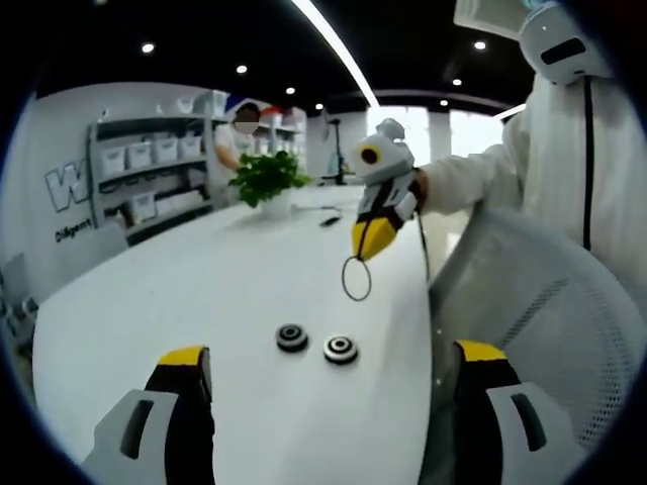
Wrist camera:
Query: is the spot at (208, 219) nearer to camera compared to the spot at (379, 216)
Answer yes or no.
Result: no
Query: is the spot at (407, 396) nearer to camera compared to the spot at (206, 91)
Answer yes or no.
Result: yes
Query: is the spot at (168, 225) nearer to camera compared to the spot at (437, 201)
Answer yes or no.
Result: no
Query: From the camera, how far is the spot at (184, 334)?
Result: 26.9 cm
